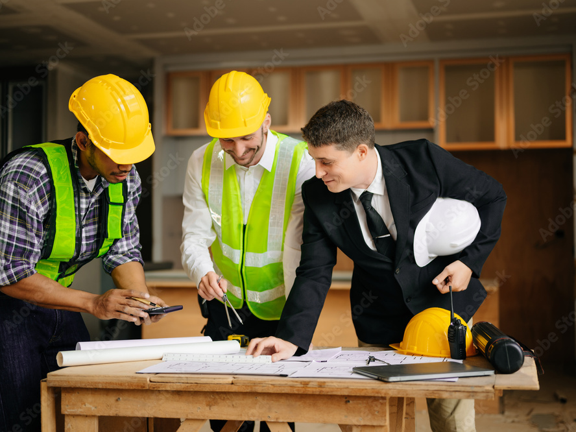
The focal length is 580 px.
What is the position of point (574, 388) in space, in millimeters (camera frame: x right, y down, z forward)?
(2121, 1276, 4289)

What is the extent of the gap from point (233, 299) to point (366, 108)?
324 centimetres

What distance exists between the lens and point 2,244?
171 cm

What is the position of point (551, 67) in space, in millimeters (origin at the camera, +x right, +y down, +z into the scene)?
(2179, -1225, 4785)

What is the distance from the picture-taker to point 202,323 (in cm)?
405

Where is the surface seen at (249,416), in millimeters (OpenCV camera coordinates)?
(-102, 529, 1524)

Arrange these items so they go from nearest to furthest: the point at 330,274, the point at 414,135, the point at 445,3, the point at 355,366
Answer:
the point at 355,366 → the point at 330,274 → the point at 445,3 → the point at 414,135

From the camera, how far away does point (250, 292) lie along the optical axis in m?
2.20

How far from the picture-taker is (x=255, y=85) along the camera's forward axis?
211cm

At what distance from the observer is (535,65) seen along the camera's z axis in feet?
15.8

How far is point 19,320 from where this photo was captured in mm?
1822

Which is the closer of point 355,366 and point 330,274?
point 355,366

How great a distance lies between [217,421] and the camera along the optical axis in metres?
2.24

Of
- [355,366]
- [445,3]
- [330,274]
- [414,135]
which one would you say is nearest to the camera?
[355,366]

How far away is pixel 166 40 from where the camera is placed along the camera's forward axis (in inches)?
193

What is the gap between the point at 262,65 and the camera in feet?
17.1

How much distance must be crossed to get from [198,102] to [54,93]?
56.0 inches

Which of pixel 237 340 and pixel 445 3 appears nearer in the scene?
pixel 237 340

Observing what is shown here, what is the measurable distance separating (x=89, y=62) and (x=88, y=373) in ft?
15.1

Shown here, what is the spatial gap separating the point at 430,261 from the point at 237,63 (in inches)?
149

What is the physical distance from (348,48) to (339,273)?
6.50 ft

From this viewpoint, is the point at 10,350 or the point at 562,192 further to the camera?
the point at 562,192

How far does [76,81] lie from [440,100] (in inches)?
140
